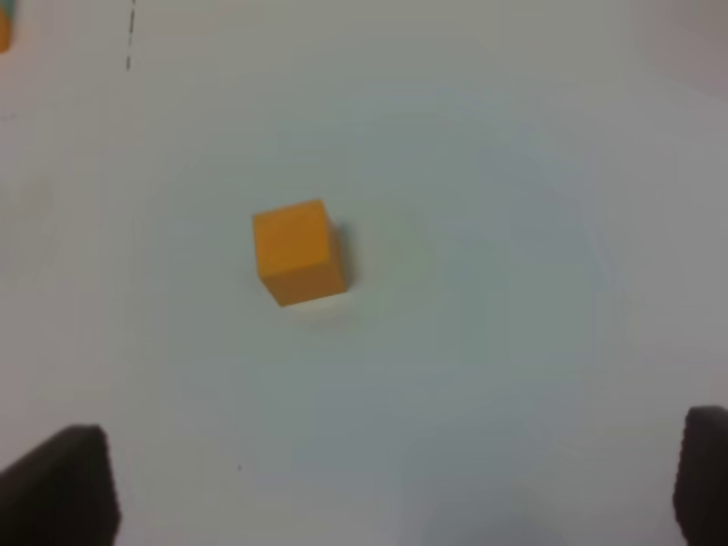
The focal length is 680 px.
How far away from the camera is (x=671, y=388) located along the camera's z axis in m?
0.32

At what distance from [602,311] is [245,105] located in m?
0.26

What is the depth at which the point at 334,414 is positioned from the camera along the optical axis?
340 millimetres

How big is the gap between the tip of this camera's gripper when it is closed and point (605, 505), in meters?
0.21

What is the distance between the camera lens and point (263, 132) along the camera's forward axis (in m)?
0.44

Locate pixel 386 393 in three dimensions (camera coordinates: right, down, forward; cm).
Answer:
(1.2, 5.7, 34.0)

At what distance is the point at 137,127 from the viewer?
0.46 meters

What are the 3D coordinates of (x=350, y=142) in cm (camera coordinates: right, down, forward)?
(-0.7, -8.3, 42.4)

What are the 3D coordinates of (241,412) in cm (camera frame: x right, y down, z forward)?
(-6.1, 6.8, 34.7)

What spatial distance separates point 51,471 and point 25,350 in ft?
1.04

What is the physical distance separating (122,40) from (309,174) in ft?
0.65

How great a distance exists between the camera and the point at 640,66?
0.42 meters

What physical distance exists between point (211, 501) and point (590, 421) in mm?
182

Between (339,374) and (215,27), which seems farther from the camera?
(215,27)

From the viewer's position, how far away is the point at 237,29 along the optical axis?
488mm

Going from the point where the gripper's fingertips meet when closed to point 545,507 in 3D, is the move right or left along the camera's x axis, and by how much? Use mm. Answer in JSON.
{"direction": "right", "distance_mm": 75}

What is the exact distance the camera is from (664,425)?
31.1 cm

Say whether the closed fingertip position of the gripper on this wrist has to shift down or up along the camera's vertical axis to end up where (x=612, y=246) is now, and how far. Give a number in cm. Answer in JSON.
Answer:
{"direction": "up", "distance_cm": 4.7}

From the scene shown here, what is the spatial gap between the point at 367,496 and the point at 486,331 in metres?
0.10

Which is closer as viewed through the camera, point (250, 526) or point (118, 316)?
point (250, 526)

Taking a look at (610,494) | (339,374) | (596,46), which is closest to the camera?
(610,494)

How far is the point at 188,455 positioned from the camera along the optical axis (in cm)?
34.2

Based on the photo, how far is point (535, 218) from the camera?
0.38m

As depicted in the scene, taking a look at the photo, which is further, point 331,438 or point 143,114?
point 143,114

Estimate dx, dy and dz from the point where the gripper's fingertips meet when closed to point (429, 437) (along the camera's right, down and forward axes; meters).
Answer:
(0.028, 0.045, 0.206)

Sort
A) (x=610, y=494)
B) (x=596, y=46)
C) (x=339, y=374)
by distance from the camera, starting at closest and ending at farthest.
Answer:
(x=610, y=494) → (x=339, y=374) → (x=596, y=46)

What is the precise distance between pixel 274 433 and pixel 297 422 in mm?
12
